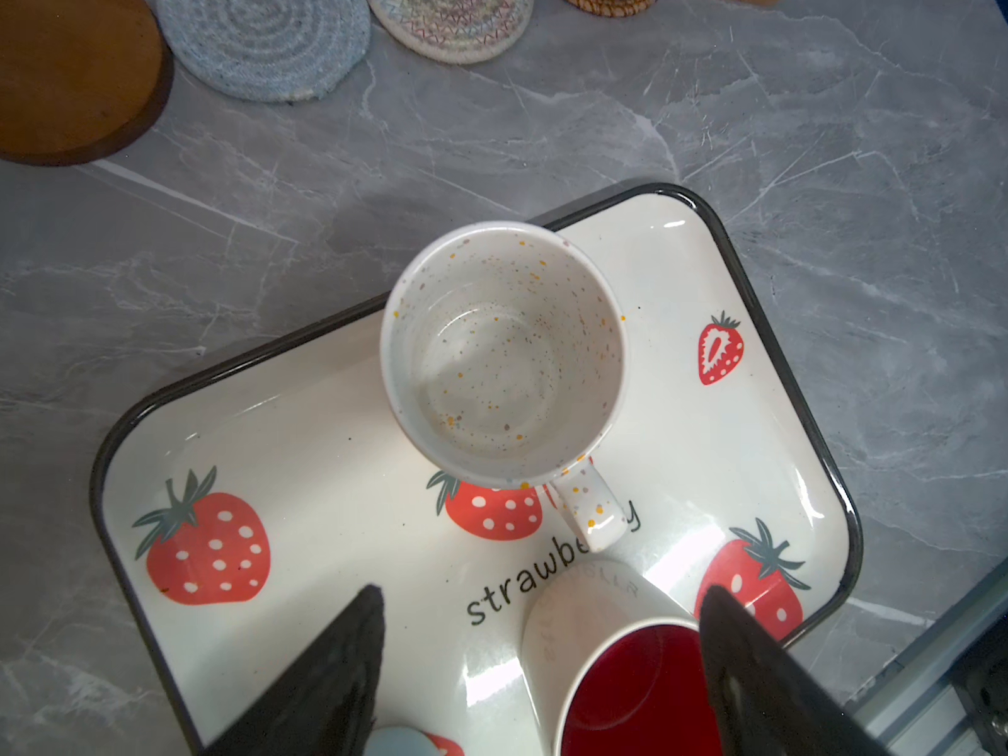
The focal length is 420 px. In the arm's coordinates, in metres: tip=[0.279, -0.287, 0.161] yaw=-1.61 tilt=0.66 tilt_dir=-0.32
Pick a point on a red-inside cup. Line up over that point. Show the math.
Red-inside cup: at (635, 687)
Where the gripper would land: (485, 514)
Gap right in the image ~ 0.080 m
Gap up in the image ~ -0.086 m
Image right, in the arm's axes = (cos(yaw), sin(yaw)) = (cos(-1.61), sin(-1.61)) = (-0.039, -0.999)
Image up, in the arm's axes = (-sin(yaw), cos(yaw)) = (0.999, -0.039)
Move = gap right * image right + gap up * image up = 0.080 * (-0.039, -0.999) + (-0.086) * (0.999, -0.039) = (-0.089, -0.077) m
New position = tip + move = (0.279, -0.287) + (-0.089, -0.077) = (0.190, -0.364) m
Distance to move = sqrt((-0.089)**2 + (-0.077)**2) = 0.118 m
Lined up to begin with (within 0.02 m)? 0.118 >= 0.02, so no
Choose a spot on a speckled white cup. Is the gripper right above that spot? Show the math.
Speckled white cup: at (504, 347)
Where the gripper would land: (485, 514)
Gap right in the image ~ 0.009 m
Gap up in the image ~ 0.087 m
Image right, in the arm's axes = (cos(yaw), sin(yaw)) = (cos(-1.61), sin(-1.61)) = (-0.039, -0.999)
Image up, in the arm's axes = (-sin(yaw), cos(yaw)) = (0.999, -0.039)
Move = gap right * image right + gap up * image up = 0.009 * (-0.039, -0.999) + 0.087 * (0.999, -0.039) = (0.087, -0.012) m
New position = tip + move = (0.279, -0.287) + (0.087, -0.012) = (0.366, -0.299) m
Distance to move = sqrt(0.087**2 + (-0.012)**2) = 0.088 m
Lined up (within 0.02 m)? 0.088 >= 0.02, so no
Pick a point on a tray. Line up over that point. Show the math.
Tray: at (283, 426)
Where the gripper would land: (485, 514)
Gap right in the image ~ -0.104 m
Gap up in the image ~ 0.046 m
Image right, in the arm's axes = (cos(yaw), sin(yaw)) = (cos(-1.61), sin(-1.61)) = (-0.039, -0.999)
Image up, in the arm's axes = (-sin(yaw), cos(yaw)) = (0.999, -0.039)
Move = gap right * image right + gap up * image up = -0.104 * (-0.039, -0.999) + 0.046 * (0.999, -0.039) = (0.050, 0.102) m
New position = tip + move = (0.279, -0.287) + (0.050, 0.102) = (0.329, -0.185) m
Distance to move = sqrt(0.050**2 + 0.102**2) = 0.114 m
Lined up to begin with (within 0.02 m)? 0.114 >= 0.02, so no
